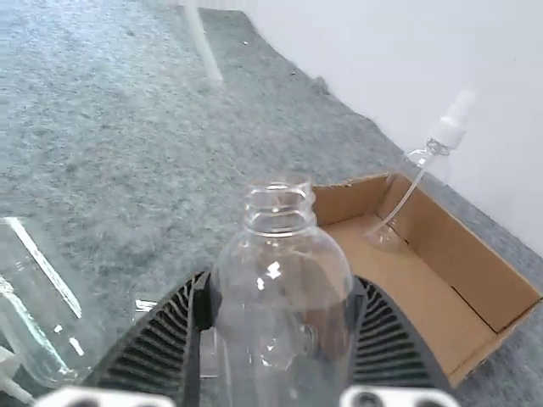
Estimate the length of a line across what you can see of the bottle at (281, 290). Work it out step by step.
Real size ≈ 4.2 cm
Endpoints: (211, 292), (352, 289)
Size in pixels = √((352 − 211)² + (292 − 289)²) = 141 px
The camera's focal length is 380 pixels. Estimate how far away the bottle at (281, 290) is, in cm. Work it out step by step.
Depth = focal length × real size ÷ size in pixels = 380 × 4.2 ÷ 141 = 11.3 cm
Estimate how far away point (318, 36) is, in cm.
57.1
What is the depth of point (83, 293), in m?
0.229
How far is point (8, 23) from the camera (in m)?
0.433
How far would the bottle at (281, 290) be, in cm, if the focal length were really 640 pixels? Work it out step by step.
Depth = focal length × real size ÷ size in pixels = 640 × 4.2 ÷ 141 = 19.1 cm
